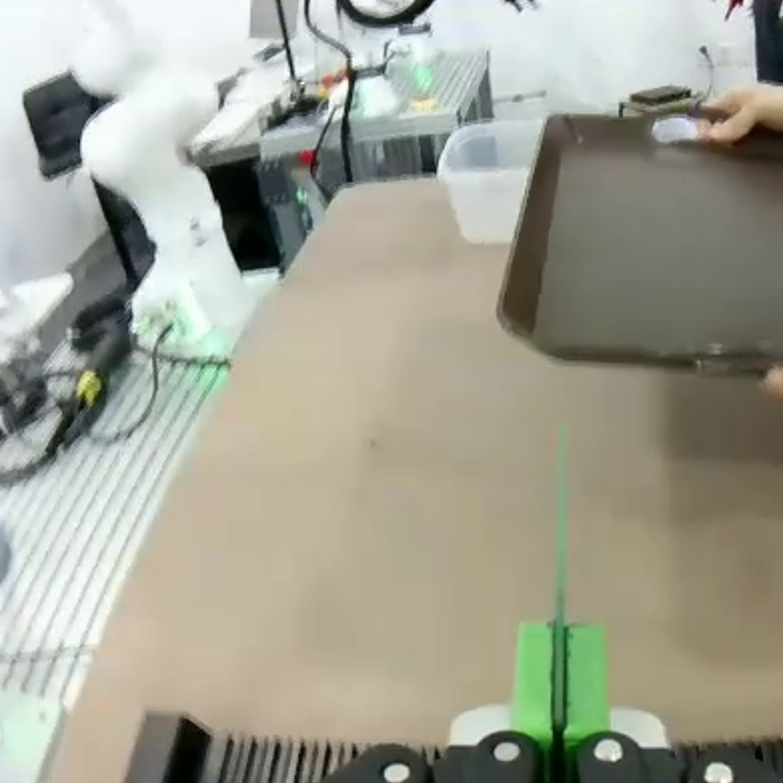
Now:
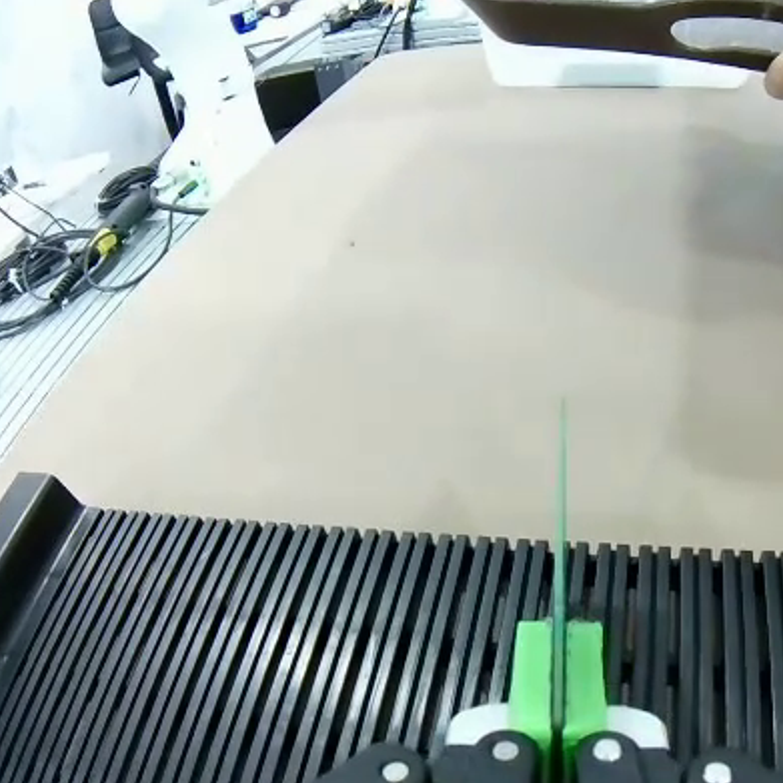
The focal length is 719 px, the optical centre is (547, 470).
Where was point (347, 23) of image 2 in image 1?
[283, 118]
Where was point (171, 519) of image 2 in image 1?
[299, 747]
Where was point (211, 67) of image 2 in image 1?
[182, 212]
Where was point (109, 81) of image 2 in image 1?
[46, 172]
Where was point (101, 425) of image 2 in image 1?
[183, 640]
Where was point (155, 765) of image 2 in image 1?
out of view
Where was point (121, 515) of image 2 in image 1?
[250, 744]
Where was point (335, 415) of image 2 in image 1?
[406, 635]
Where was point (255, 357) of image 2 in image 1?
[315, 573]
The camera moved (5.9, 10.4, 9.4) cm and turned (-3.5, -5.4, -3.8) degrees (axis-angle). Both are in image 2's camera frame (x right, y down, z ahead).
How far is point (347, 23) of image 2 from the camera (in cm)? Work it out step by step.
In image 1: (283, 118)
Lens distortion: too large to triangulate
Depth by eye ≈ 176.3 cm
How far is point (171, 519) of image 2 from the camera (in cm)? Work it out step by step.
In image 1: (299, 747)
Lens distortion: too large to triangulate
Depth by eye ≈ 30.2 cm
